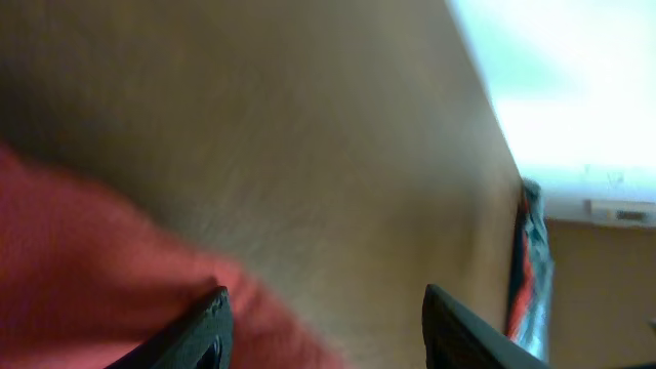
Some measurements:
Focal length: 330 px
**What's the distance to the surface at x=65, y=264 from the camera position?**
11.3 cm

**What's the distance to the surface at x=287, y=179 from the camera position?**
19.7 cm

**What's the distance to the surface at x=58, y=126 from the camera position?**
11.2 cm

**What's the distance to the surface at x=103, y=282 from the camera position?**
12.2 cm

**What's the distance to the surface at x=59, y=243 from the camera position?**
11.2 cm

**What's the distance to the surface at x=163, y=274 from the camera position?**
13.8 cm

